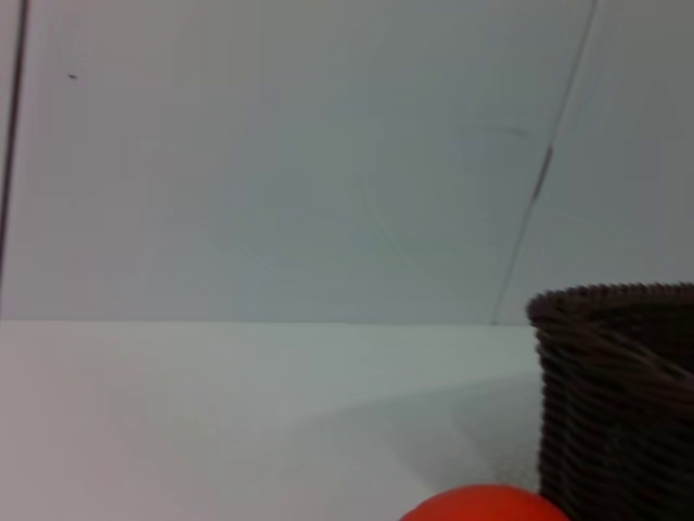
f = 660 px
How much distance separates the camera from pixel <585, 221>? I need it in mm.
574 mm.

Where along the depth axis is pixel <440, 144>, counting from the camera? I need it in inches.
About 19.3 in.

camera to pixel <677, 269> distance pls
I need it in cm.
64.1 cm from the camera.

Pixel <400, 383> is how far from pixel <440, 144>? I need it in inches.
They're about 7.0 in apart.

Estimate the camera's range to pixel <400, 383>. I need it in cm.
The depth is 47.4 cm.

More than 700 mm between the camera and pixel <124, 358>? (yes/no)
No

